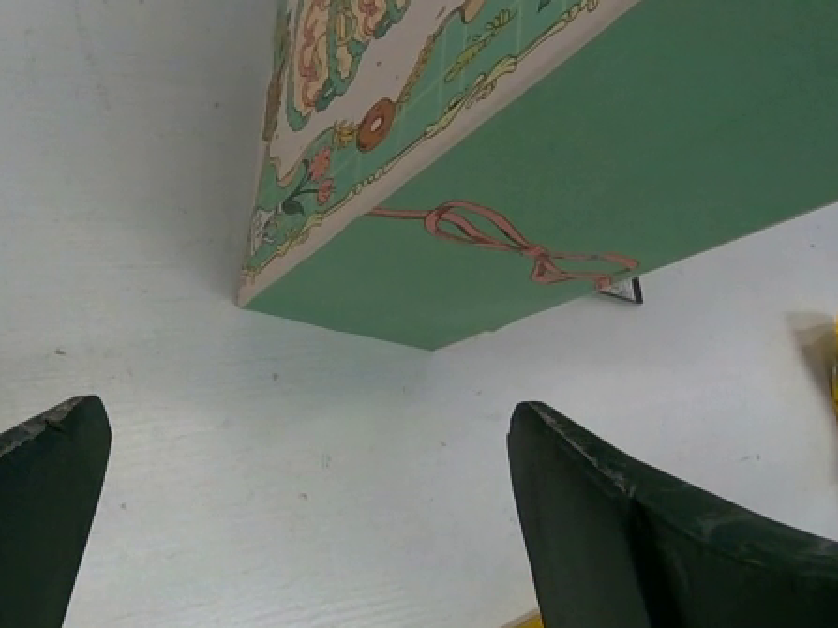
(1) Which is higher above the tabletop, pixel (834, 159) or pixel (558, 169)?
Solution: Pixel (834, 159).
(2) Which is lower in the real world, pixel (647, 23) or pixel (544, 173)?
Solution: Pixel (544, 173).
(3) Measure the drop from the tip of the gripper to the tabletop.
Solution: ~6.9 inches.
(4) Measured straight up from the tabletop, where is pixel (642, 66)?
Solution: ~8.3 inches.
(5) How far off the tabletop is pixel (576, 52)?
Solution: ~8.1 inches.
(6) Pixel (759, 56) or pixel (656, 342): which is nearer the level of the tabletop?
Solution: Pixel (656, 342).
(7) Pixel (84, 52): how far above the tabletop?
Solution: ~0.0 inches.
